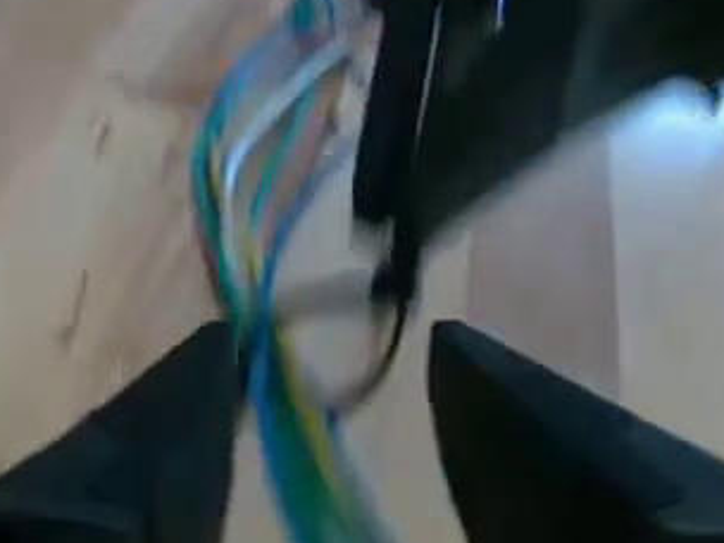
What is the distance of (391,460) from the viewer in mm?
193

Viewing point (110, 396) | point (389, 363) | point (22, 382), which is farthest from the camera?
point (389, 363)

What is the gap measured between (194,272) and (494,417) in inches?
5.44

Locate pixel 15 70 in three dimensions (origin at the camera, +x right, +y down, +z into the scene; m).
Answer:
(-0.117, -0.068, 0.244)

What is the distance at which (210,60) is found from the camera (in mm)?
274

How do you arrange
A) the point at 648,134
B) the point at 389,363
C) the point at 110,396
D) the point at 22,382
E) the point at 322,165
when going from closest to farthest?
1. the point at 110,396
2. the point at 22,382
3. the point at 389,363
4. the point at 322,165
5. the point at 648,134

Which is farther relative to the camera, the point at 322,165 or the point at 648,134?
the point at 648,134

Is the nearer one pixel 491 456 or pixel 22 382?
pixel 491 456

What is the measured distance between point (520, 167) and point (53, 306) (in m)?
0.122

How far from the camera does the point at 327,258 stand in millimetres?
228

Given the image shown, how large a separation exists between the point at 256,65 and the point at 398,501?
0.545 ft

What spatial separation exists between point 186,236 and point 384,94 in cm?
9.8

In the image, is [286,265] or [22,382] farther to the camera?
[286,265]

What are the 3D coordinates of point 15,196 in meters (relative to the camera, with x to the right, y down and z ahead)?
(-0.101, -0.022, 0.212)

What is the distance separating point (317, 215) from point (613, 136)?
12.1 centimetres

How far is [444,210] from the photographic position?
0.135 m

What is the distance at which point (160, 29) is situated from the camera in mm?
279

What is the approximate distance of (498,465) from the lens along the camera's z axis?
88mm

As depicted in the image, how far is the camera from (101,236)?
21.0 centimetres

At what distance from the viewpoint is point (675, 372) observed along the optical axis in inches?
9.03

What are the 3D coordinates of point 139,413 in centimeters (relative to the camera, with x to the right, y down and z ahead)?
(-2.2, 1.4, 7.4)

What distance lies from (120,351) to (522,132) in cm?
11.1

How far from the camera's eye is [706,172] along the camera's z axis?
29.3cm
